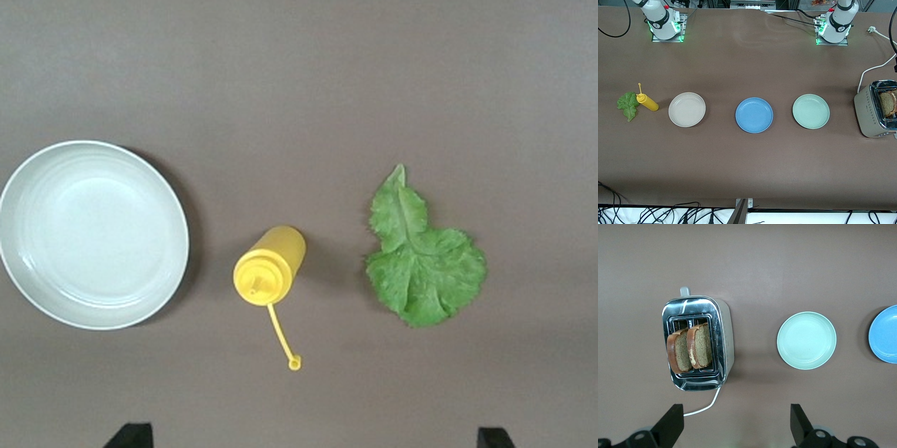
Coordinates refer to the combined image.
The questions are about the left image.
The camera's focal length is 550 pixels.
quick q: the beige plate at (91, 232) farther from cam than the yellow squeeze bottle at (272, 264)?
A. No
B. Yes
B
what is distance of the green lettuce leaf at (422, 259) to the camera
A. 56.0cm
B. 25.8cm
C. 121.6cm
A
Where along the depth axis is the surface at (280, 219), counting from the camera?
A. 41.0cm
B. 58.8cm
B
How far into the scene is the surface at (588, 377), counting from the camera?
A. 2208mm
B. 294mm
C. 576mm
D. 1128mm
C
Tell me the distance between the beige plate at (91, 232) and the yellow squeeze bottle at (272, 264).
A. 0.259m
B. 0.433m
A
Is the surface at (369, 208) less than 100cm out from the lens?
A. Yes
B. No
A
